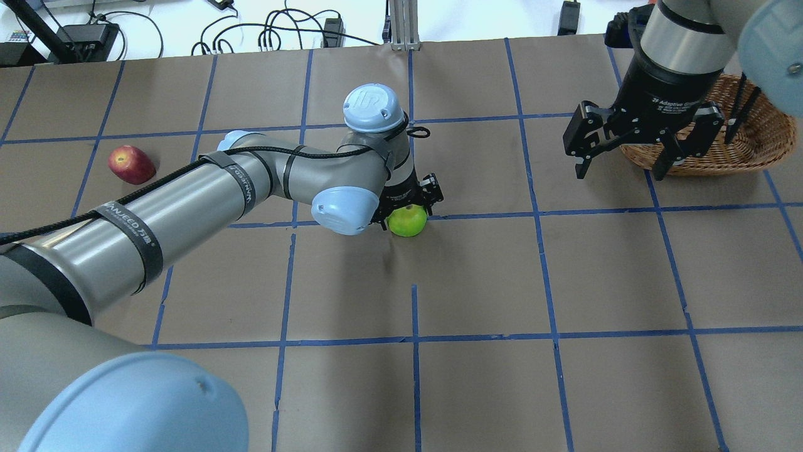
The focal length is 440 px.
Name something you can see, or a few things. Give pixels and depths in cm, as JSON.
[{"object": "black power adapter", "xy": [335, 25], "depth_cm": 121.2}, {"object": "aluminium frame post", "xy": [403, 14], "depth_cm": 97.1}]
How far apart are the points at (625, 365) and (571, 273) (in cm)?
17.8
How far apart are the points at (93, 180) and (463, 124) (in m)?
0.83
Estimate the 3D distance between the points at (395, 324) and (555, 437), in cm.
32.0
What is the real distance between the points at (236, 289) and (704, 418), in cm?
84.2
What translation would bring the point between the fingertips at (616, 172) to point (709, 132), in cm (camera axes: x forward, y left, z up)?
-8.3, -5.7, 3.2
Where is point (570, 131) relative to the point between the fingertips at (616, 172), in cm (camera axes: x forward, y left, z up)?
-5.9, 8.0, 3.8
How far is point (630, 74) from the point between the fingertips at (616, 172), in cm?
15.2
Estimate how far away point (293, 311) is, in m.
0.82
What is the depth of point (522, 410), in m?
0.73
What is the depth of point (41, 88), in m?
1.09
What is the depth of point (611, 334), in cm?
77.0
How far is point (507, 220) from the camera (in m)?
0.87
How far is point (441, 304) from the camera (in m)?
0.81
